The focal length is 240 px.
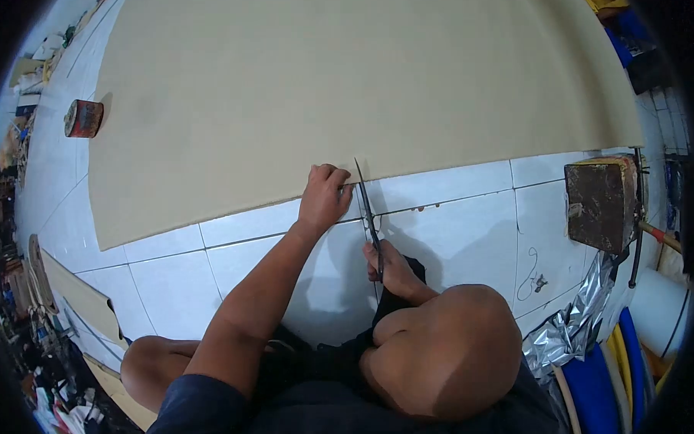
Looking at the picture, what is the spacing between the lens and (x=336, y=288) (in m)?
0.523

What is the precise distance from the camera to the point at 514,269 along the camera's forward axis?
1.690 ft

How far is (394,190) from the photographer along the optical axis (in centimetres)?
49.1

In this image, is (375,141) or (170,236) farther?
(170,236)

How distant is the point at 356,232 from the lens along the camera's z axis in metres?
0.505

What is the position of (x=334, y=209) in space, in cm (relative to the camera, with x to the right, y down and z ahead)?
(-2.2, -1.3, 42.2)

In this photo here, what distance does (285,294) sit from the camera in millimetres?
335

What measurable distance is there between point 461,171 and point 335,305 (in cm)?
42.3

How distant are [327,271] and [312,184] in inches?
8.04

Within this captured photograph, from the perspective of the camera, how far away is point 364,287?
1.715 feet

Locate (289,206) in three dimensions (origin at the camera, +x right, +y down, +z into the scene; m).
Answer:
(-0.132, -0.023, 0.533)

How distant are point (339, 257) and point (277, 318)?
0.224 metres

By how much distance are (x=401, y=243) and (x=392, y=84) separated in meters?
0.337

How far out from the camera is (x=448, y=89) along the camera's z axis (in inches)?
15.79

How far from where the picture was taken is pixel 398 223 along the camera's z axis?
50.0cm

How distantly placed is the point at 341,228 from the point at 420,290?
21.1 centimetres

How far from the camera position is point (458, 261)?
1.662 ft

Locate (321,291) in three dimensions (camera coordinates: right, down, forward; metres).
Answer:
(-0.058, 0.173, 0.525)

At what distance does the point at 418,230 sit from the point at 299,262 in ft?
0.884
